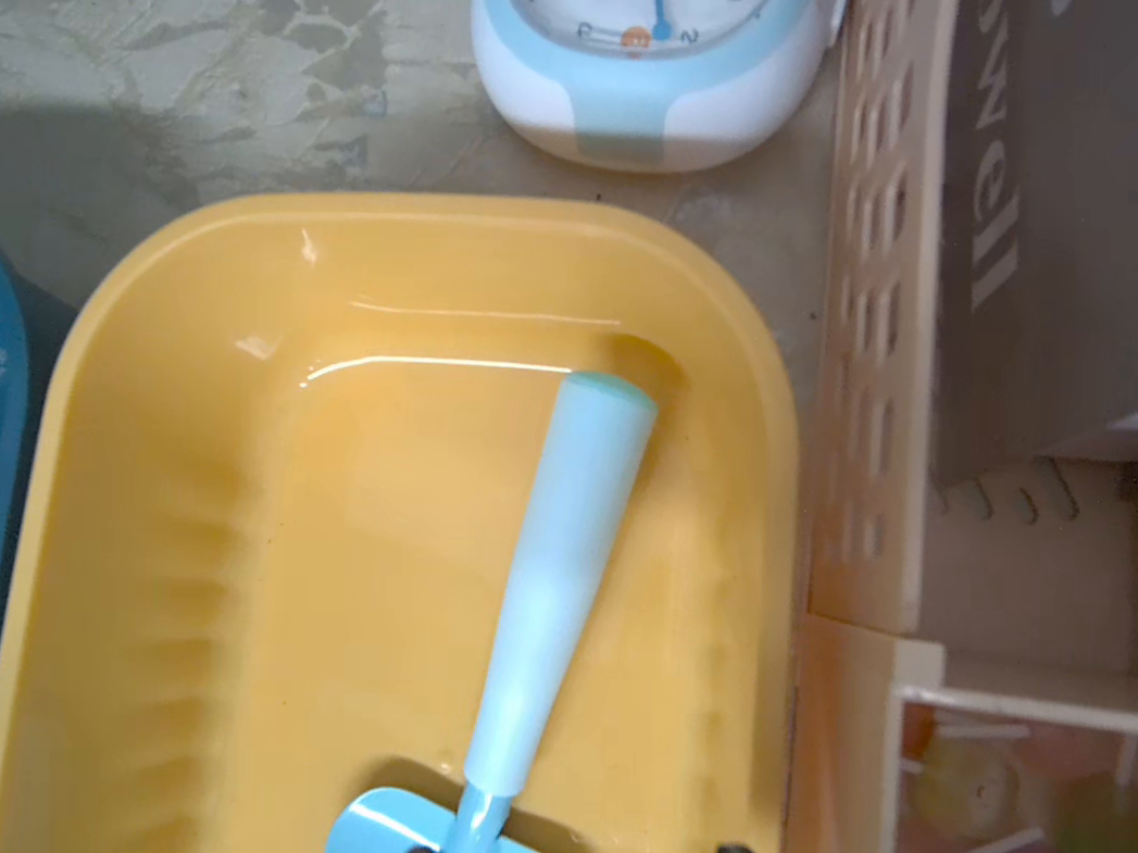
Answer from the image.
Pulling the yellow box seen at <316, 358> toward the side edge of the photo it's farthest from: right or left? -> right
Is the yellow box seen at <316, 358> neither right of the centre nor in the exact middle of the photo? -> yes
